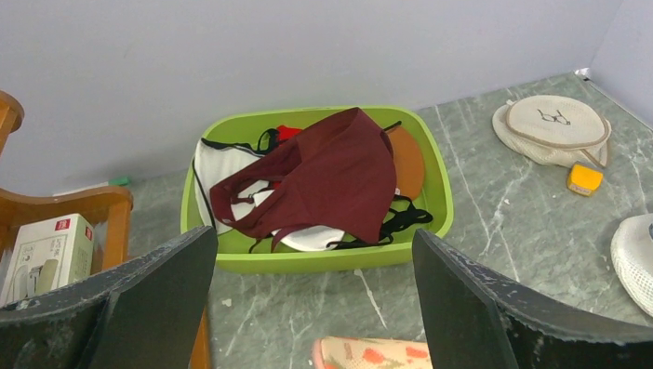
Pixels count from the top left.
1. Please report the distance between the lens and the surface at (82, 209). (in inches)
approximately 17.0 in
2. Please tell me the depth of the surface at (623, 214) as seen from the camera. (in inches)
approximately 23.4 in
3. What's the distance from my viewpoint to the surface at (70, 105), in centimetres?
approximately 56.9 cm
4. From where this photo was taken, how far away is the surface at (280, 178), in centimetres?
approximately 58.6 cm
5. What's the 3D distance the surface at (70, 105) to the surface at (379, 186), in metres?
approximately 0.451 m
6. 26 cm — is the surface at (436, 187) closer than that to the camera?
no
